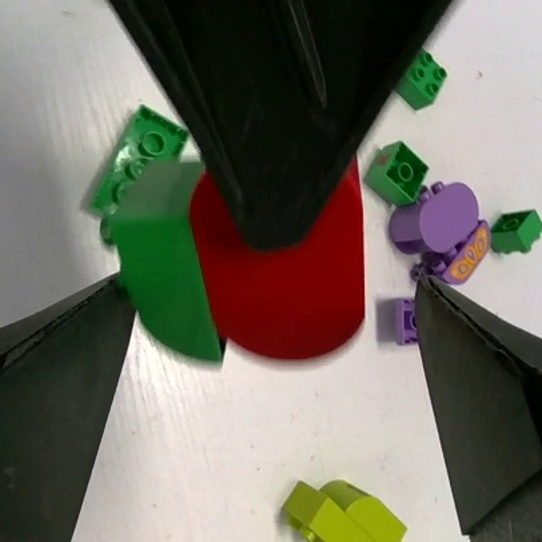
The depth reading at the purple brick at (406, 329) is 0.354 m.
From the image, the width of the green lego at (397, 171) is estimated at 0.040 m.
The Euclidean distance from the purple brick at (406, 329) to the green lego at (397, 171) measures 0.108 m.
